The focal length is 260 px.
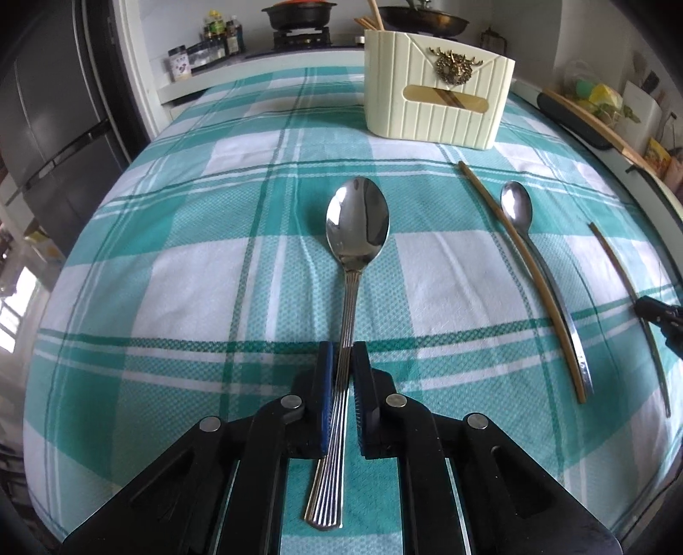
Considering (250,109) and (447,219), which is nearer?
(447,219)

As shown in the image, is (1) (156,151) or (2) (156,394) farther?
(1) (156,151)

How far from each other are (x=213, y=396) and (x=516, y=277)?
0.20 meters

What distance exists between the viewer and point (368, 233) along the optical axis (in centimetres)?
16.2

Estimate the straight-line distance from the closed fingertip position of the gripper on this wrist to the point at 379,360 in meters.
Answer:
0.02

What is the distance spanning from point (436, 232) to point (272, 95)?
1.374ft

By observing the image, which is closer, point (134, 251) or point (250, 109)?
point (134, 251)

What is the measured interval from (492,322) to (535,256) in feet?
0.26

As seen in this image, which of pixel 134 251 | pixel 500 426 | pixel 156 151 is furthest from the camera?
pixel 156 151

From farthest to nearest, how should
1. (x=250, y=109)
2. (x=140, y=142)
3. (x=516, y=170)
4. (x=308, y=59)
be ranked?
(x=140, y=142), (x=308, y=59), (x=250, y=109), (x=516, y=170)

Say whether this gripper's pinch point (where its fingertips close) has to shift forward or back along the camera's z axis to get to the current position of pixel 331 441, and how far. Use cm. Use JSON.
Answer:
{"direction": "back", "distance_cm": 2.9}

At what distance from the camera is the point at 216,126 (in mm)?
312

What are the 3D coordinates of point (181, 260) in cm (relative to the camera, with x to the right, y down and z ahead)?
(-11.4, -1.6, 16.5)

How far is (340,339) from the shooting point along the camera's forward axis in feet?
0.43

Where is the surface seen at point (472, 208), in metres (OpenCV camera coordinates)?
(0.108, -0.061, 0.189)

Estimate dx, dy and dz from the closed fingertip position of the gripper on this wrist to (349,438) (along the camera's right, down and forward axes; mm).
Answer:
(5, 35, -27)

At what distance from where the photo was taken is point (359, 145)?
0.25 metres

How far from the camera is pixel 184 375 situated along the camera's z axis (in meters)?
0.12

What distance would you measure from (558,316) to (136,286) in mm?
296

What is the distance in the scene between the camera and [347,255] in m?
0.16

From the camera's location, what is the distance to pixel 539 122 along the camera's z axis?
0.37 meters

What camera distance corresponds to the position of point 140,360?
0.12 meters

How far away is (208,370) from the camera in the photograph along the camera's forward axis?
0.12 meters

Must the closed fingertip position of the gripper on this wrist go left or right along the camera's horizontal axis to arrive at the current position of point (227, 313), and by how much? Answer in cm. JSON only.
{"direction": "left", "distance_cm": 6.4}

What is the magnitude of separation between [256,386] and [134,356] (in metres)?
0.09

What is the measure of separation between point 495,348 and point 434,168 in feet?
0.56

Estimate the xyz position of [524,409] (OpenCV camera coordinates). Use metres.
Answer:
(0.098, 0.067, 0.103)
